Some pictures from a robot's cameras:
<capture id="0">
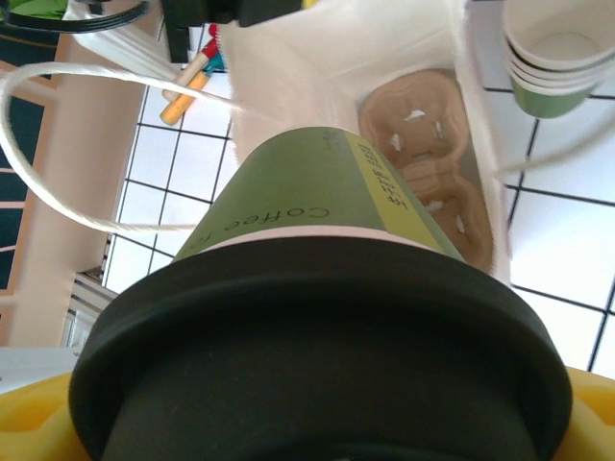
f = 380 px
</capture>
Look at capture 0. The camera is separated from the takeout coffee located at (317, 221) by 6.3cm.
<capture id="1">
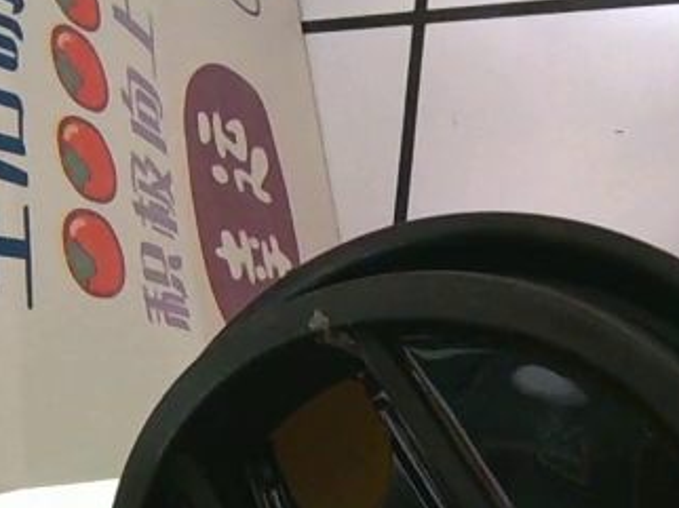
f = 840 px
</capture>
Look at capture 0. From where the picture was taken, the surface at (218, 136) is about 58.0cm away.
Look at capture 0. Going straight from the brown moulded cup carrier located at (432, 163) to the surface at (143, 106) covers 51.8cm.
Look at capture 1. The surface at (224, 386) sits 9.0cm from the camera.
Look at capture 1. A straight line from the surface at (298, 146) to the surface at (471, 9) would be 5.9cm long.
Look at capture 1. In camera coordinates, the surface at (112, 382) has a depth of 14.9cm.
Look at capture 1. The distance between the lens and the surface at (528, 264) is 8.8cm.
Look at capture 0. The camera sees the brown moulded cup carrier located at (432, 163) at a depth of 39.5cm.
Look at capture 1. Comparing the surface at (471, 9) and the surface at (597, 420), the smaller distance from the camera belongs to the surface at (597, 420).
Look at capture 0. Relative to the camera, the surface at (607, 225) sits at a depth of 35.7cm.
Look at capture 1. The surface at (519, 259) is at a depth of 8.8cm.
